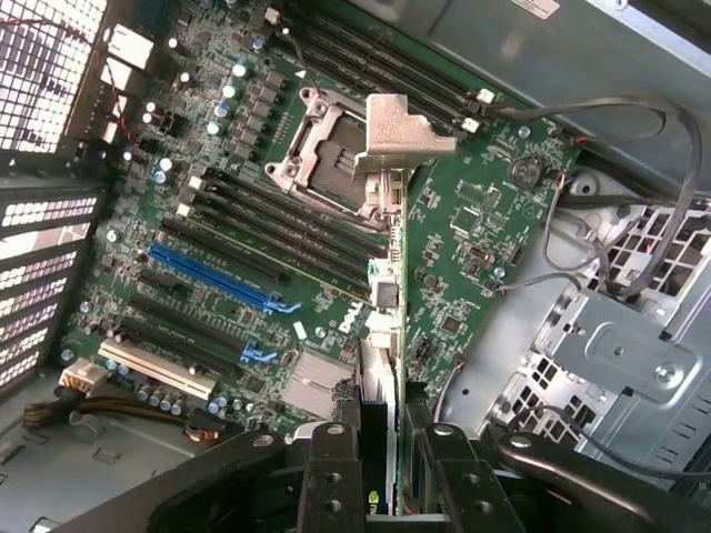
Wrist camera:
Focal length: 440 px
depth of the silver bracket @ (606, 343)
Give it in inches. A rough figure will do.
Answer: 10 in
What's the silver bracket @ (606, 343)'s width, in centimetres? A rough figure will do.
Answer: 5 cm
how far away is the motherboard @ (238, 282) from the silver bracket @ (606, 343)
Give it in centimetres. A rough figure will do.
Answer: 24 cm
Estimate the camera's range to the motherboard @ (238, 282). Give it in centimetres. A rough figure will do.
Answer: 32 cm
